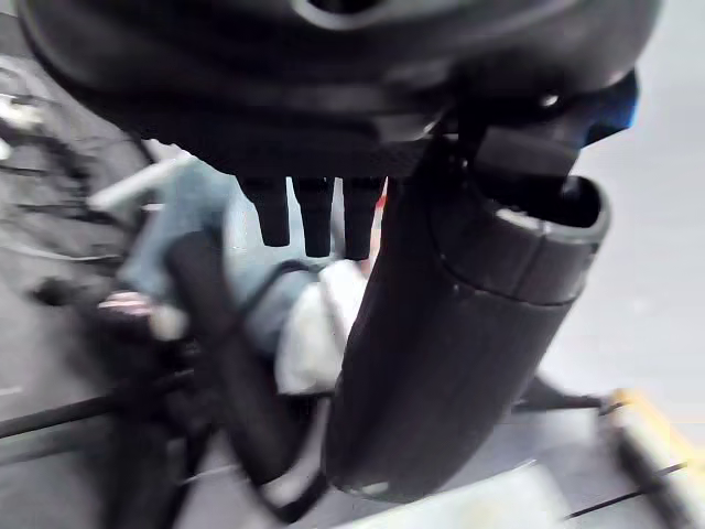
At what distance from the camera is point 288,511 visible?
0.549 meters

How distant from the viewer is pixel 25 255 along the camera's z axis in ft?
2.777

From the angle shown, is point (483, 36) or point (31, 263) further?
point (31, 263)

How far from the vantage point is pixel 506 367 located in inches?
2.62

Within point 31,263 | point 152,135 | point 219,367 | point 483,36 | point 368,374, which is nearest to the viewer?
point 483,36

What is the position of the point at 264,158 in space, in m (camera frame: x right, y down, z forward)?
(-0.019, -0.022, 0.063)

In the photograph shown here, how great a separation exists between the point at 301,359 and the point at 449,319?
563 mm

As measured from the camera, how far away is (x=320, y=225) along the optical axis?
0.161 meters

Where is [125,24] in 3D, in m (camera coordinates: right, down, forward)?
(-0.032, -0.034, 0.045)

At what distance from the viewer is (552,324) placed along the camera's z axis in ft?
0.201

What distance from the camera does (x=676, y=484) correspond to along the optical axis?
428 mm

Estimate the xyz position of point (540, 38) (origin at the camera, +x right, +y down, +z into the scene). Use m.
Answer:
(0.019, -0.027, 0.038)

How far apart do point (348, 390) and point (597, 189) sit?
0.071 meters

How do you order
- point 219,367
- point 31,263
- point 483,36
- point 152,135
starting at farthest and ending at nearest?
point 31,263 > point 219,367 > point 152,135 > point 483,36

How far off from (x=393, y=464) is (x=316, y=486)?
54.9 cm

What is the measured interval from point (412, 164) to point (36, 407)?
1.059m

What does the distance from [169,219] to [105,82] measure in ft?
2.754

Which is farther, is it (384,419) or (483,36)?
(384,419)

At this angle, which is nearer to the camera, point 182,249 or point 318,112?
point 318,112

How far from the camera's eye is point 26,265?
0.840 m

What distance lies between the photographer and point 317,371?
597 mm

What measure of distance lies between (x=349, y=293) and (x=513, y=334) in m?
0.534

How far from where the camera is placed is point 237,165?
6.8cm
